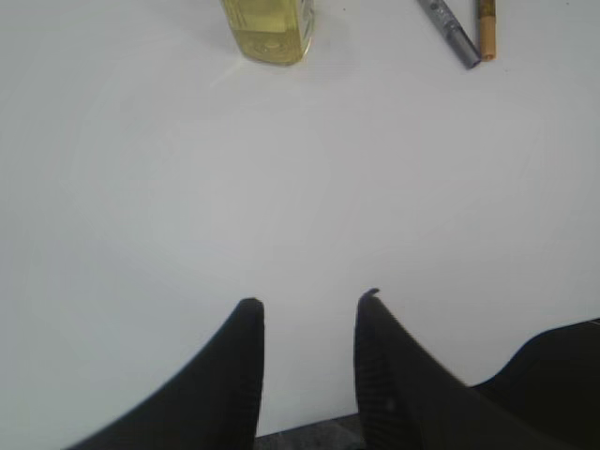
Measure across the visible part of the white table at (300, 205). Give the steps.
Physical span ≈ 28.3 cm
Edge pixels: (300, 64), (300, 424)
Apparent span = 424 − 64 = 360 px
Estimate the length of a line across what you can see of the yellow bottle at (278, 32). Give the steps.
Physical span ≈ 6.5 cm
Edge pixels: (232, 32), (312, 32)
Apparent span = 312 − 232 = 80 px
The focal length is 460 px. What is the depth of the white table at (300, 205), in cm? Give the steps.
Distance from the camera = focal length × physical span / apparent span = 460 × 28.3 / 360 = 36.2 cm
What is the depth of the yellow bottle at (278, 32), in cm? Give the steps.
Distance from the camera = focal length × physical span / apparent span = 460 × 6.5 / 80 = 37.4 cm
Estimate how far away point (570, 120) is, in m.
0.366
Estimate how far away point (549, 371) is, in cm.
33.3
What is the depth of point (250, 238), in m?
0.365
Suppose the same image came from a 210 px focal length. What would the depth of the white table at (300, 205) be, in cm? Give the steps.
Distance from the camera = focal length × physical span / apparent span = 210 × 28.3 / 360 = 16.5 cm
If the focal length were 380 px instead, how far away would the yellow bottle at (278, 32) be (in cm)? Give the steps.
Distance from the camera = focal length × physical span / apparent span = 380 × 6.5 / 80 = 30.9 cm
